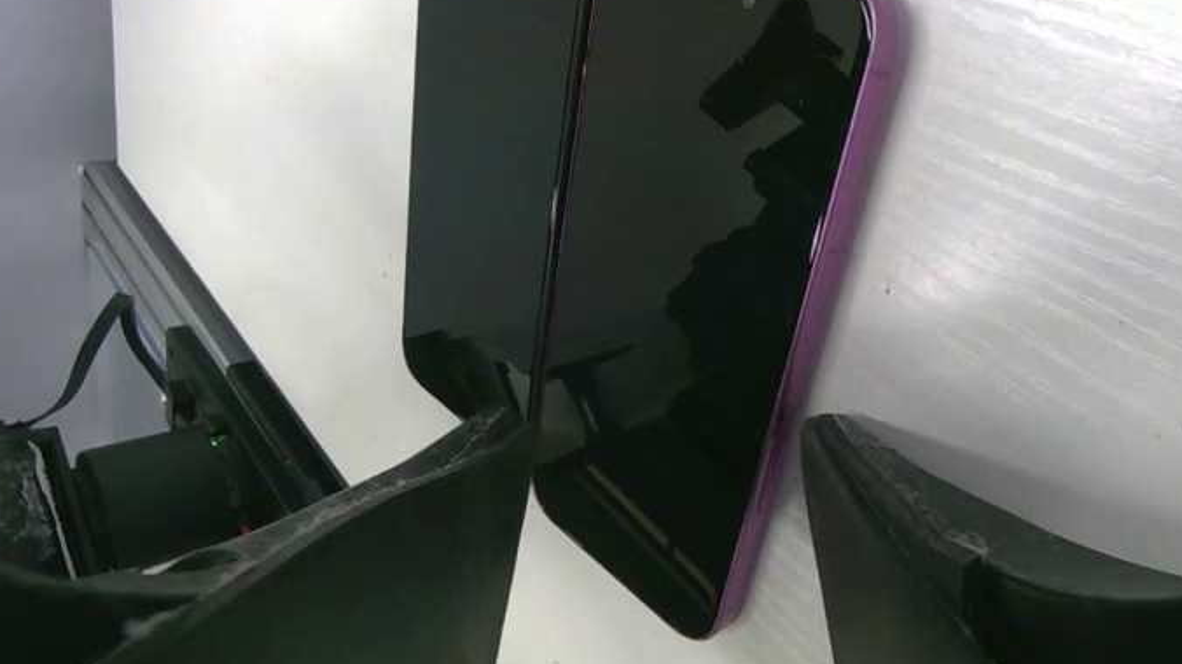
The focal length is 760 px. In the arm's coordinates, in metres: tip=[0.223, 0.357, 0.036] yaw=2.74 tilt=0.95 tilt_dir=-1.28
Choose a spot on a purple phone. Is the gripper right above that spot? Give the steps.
Purple phone: pixel (738, 39)
Spot straight below the gripper: (709, 411)
Error right in the picture ≈ 0.007 m
Error up in the picture ≈ 0.073 m
Picture right, in the arm's axes = (cos(yaw), sin(yaw)) = (cos(2.74), sin(2.74)) = (-0.920, 0.391)
Picture up, in the arm's axes = (-sin(yaw), cos(yaw)) = (-0.391, -0.920)
Move = error right · picture right + error up · picture up = 0.007 · (-0.920, 0.391) + 0.073 · (-0.391, -0.920) = (-0.035, -0.064) m
Target = tip + move = (0.223, 0.357) + (-0.035, -0.064) = (0.188, 0.293) m
Length of the move = √((-0.035)² + (-0.064)²) = 0.073 m
Lined up (within 0.02 m)? 0.073 ≥ 0.02, so no
